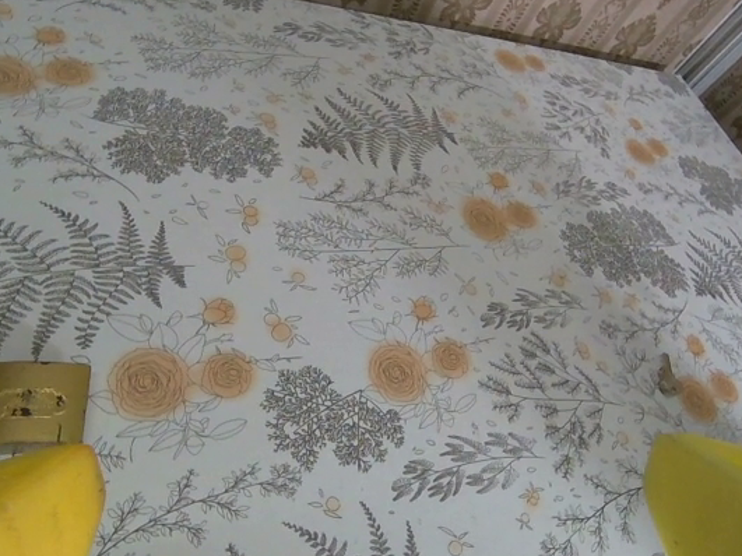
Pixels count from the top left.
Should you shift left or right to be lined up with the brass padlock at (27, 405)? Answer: Left.
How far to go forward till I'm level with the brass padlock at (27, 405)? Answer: 0.124 m.
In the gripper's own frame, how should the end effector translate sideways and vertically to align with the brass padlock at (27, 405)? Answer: 0.155 m left, 0.092 m down.
